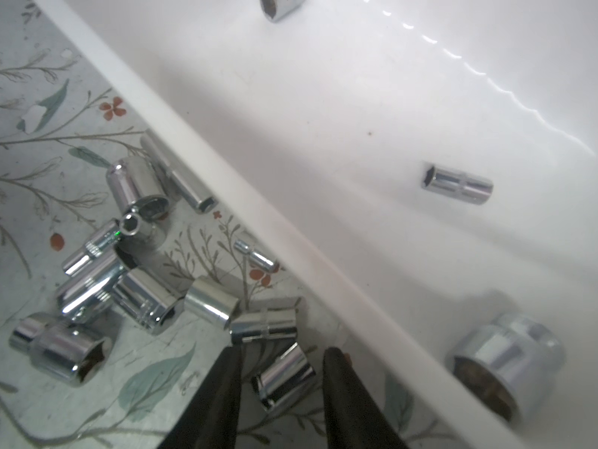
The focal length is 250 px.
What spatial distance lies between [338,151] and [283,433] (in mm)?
116

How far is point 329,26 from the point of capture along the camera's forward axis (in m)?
0.152

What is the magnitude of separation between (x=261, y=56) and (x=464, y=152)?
12.0cm

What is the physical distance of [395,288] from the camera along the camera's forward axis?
4.48 inches

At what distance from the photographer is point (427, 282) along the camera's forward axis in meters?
0.116

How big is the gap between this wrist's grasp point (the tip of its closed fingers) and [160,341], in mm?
51

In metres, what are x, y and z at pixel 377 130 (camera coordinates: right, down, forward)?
(0.040, -0.046, 0.134)

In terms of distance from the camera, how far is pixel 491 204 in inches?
5.05

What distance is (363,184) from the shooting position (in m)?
0.126

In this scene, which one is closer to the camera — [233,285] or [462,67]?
[233,285]

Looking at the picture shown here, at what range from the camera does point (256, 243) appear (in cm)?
11.5

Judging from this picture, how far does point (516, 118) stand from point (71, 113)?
0.787 ft

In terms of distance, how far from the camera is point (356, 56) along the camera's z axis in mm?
147

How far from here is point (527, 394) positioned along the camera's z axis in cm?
8.4

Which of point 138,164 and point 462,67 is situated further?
point 462,67

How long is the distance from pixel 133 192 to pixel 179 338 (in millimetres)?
59

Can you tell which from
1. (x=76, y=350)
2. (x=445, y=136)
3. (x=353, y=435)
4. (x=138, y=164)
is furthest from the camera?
(x=445, y=136)

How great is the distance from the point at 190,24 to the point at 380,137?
0.123 meters

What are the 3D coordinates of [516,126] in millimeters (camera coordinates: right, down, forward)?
(114, -48, 141)

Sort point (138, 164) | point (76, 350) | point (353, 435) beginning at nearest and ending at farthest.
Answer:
point (353, 435)
point (76, 350)
point (138, 164)

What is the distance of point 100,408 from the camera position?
91mm

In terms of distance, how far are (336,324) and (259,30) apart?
0.518ft

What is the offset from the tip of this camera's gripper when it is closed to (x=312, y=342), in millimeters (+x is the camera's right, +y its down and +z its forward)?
(12, -4, 10)

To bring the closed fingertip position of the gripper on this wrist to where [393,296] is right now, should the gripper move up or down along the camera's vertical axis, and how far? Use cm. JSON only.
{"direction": "up", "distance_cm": 2.0}

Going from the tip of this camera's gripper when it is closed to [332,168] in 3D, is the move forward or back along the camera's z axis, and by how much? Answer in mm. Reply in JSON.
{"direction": "forward", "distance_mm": 31}

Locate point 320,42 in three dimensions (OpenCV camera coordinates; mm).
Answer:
(12, -101, 148)
